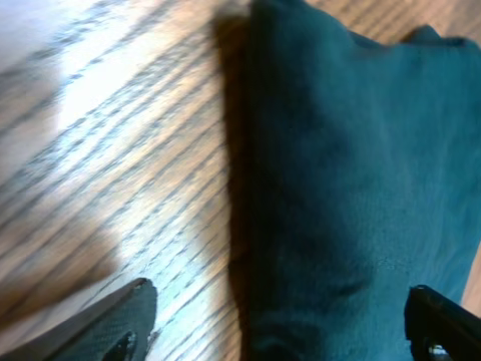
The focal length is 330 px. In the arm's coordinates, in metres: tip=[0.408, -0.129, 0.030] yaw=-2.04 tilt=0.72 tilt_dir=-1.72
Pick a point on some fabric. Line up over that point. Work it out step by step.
Fabric: at (381, 130)
Where the gripper would land: (215, 249)
Error right in the picture ≈ 0.056 m
Error up in the picture ≈ 0.044 m
Picture right, in the arm's axes = (cos(yaw), sin(yaw)) = (cos(-2.04), sin(-2.04)) = (-0.452, -0.892)
Picture up, in the arm's axes = (-sin(yaw), cos(yaw)) = (0.892, -0.452)
Move = error right · picture right + error up · picture up = 0.056 · (-0.452, -0.892) + 0.044 · (0.892, -0.452) = (0.014, -0.070) m
Goal = tip + move = (0.408, -0.129) + (0.014, -0.070) = (0.422, -0.199) m
Distance to move = √(0.014² + (-0.070)²) = 0.071 m
Lined up before the move (within 0.02 m)? 0.071 ≥ 0.02, so no
